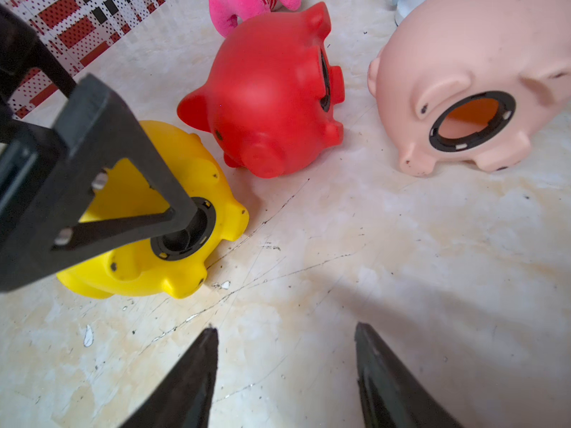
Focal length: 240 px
1. Does the end effector need a leftward or rightward shift to align with the pink pig at (499, 58)?
right
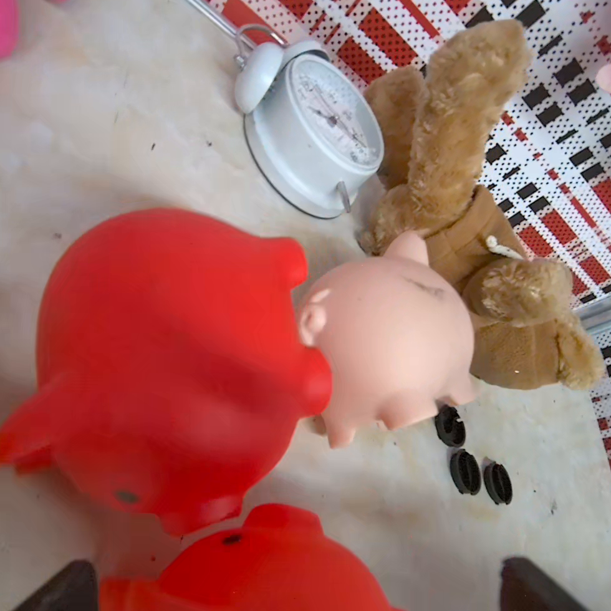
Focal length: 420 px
2. Does the end effector need a leftward or rightward shift to align with the white alarm clock at (312, 133)?
right
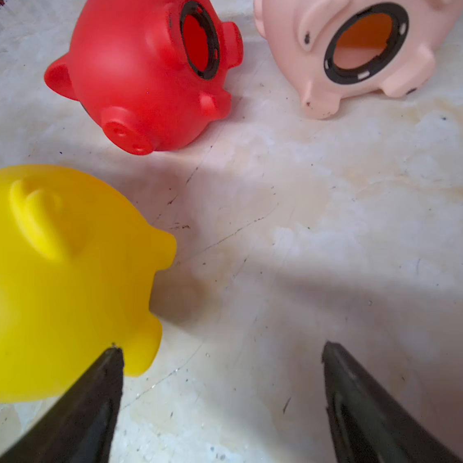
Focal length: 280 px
3. Does the end effector need a leftward or rightward shift to align with the red piggy bank at (152, 54)?
left
